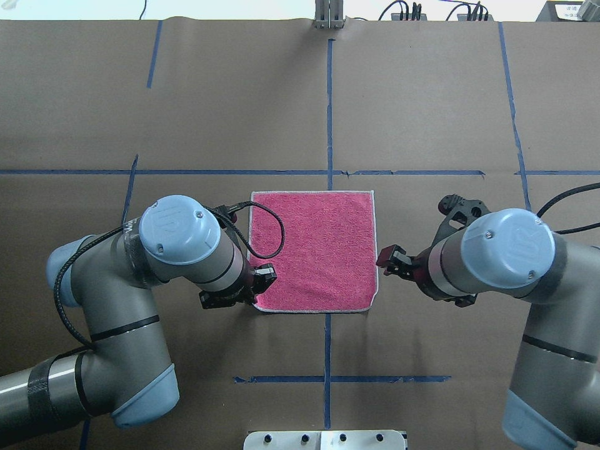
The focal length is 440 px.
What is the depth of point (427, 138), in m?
0.930
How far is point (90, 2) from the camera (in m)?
1.193
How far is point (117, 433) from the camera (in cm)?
71.7
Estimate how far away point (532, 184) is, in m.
0.892
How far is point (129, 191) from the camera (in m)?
0.871
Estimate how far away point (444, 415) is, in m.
0.738
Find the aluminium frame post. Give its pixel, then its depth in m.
(329, 14), 0.992 m
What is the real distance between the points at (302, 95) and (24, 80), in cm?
62.2
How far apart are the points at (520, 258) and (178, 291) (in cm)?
62.0
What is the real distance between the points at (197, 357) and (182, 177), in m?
0.360
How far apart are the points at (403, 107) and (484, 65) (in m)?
0.222
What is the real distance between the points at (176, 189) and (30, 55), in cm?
49.5
